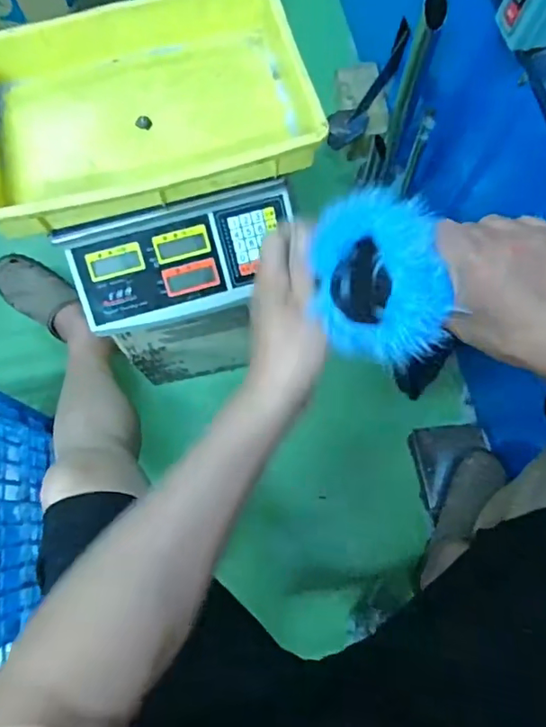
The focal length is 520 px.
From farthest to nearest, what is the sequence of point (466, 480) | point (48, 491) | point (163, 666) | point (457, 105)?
point (457, 105), point (466, 480), point (48, 491), point (163, 666)

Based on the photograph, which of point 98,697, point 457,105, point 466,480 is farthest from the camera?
point 457,105

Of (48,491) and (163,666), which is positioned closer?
(163,666)

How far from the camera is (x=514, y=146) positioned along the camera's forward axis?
2.880 feet

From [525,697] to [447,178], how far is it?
0.84 meters

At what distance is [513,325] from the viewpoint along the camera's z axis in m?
0.34

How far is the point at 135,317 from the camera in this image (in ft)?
1.94

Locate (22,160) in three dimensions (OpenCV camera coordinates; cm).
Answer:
(-28.4, -23.1, 56.4)

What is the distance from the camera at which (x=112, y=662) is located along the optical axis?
0.31 metres

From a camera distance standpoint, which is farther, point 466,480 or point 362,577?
point 362,577

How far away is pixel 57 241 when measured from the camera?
0.54m

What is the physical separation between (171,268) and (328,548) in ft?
2.05

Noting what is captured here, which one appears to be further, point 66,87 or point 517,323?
point 66,87

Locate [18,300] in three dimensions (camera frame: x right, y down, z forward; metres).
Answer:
(-0.482, -0.121, 0.959)

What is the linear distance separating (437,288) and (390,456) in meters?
0.70

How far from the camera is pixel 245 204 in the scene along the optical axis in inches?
22.78

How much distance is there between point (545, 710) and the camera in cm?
46.5

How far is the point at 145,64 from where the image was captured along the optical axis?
59.6cm

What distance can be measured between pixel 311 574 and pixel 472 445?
36.6cm

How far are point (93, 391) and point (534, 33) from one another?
2.470 feet

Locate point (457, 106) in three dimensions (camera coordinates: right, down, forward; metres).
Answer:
(0.348, -0.486, 0.957)

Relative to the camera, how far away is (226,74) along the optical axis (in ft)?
1.95

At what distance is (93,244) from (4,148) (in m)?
0.15
